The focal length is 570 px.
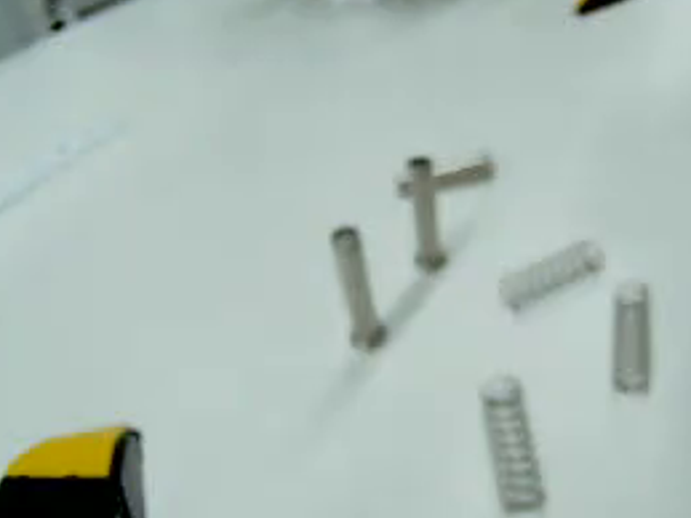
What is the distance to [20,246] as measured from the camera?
35.7cm

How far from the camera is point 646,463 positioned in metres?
0.17

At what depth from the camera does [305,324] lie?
264 mm

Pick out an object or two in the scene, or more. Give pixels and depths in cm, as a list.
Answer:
- pins [356, 289]: 22.5 cm

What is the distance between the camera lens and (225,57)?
1.966ft

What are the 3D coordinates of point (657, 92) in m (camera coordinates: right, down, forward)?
(0.245, -0.128, 0.384)

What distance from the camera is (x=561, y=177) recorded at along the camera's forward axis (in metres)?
0.32

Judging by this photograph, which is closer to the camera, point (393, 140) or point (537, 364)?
point (537, 364)

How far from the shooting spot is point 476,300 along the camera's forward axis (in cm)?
25.6

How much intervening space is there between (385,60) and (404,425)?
15.46 inches

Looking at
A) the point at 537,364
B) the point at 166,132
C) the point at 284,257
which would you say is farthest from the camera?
the point at 166,132

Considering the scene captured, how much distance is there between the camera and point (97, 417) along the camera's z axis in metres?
0.23

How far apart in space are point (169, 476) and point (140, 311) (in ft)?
0.35

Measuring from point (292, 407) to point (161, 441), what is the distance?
58 mm

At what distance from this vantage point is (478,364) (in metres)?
0.23

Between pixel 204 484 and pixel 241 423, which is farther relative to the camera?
pixel 241 423

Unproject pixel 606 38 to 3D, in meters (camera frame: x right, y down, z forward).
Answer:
(0.257, -0.217, 0.489)

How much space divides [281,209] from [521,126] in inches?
6.92
